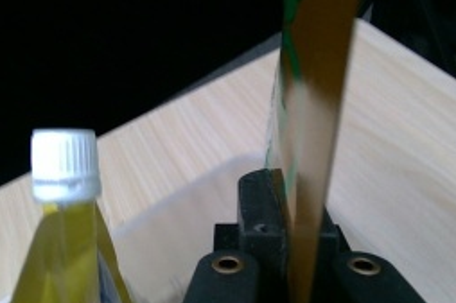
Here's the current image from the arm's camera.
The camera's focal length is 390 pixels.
Hey, how wide's the white cap?
0.7 inches.
Estimate how far from the lens the white cap is.
4.6 inches.
